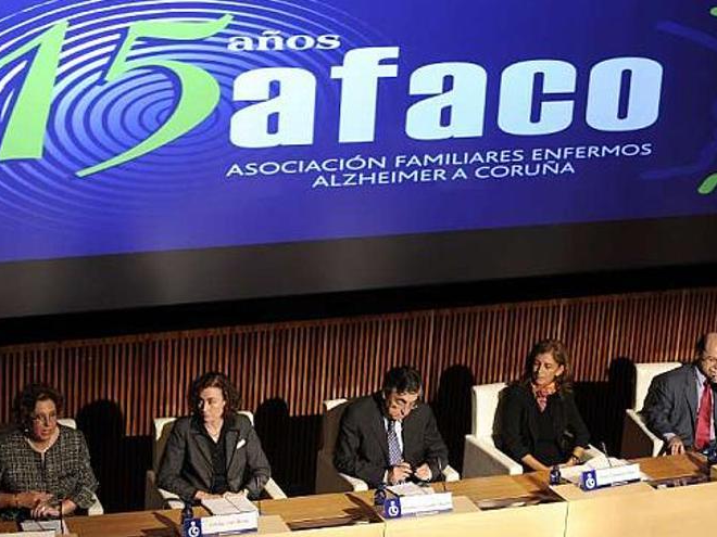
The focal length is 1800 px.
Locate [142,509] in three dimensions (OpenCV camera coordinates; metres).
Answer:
(-0.92, 1.03, 7.65)

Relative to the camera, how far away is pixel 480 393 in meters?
7.28

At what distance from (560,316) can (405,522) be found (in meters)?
2.44

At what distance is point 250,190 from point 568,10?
1545 millimetres

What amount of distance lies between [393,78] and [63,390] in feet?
5.97

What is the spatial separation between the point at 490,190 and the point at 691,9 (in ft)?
3.85

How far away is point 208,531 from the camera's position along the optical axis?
5674mm

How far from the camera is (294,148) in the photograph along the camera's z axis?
709 cm

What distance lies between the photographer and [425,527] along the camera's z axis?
5967mm

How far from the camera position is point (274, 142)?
277 inches

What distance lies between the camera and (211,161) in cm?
696

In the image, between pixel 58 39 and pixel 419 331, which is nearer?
pixel 58 39

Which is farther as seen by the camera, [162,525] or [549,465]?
[549,465]

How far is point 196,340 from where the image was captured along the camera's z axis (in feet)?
24.2

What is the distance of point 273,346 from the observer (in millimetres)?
7568

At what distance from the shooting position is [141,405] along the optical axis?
291 inches

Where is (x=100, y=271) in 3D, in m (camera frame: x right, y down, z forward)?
(-1.00, 0.01, 6.92)

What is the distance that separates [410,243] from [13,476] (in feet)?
6.57

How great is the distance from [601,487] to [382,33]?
2.01 m

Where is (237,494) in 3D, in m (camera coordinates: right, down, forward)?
(-0.42, 0.79, 6.28)
